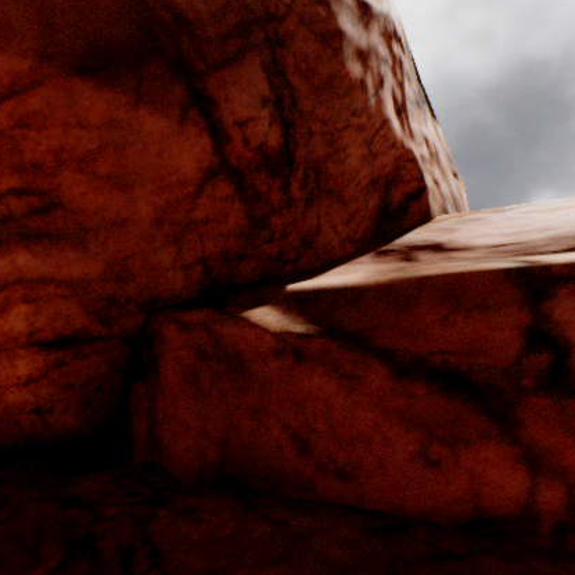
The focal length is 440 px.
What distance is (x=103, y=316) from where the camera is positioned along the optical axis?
17.2 feet

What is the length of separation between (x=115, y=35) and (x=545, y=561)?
5759 mm

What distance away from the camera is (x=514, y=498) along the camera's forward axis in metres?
3.20

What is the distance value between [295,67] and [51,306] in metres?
4.10

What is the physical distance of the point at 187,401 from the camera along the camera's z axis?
4402 mm

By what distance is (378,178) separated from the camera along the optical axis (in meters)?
7.01

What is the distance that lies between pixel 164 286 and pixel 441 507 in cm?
388

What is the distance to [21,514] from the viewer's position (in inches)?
149

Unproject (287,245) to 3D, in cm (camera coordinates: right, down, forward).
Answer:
(-1, -57, 598)

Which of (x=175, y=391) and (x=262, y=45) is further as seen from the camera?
(x=262, y=45)

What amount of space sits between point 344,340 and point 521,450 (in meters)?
1.63

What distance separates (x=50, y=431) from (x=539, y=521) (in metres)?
5.07

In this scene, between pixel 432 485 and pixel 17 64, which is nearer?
pixel 432 485

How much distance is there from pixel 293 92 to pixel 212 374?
144 inches

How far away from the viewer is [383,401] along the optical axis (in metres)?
3.81

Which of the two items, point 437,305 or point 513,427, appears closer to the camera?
point 513,427

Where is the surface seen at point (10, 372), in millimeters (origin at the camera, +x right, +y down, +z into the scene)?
(-3105, 940, 4837)

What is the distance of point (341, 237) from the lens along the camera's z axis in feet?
21.4

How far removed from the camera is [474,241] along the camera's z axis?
19.6 ft

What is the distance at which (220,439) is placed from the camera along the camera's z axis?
415 centimetres

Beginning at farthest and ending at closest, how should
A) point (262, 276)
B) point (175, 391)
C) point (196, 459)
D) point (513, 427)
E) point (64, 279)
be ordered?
point (262, 276)
point (64, 279)
point (175, 391)
point (196, 459)
point (513, 427)

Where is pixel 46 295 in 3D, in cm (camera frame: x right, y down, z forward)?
(-265, 9, 476)

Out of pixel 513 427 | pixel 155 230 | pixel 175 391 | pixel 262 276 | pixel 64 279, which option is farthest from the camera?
pixel 262 276
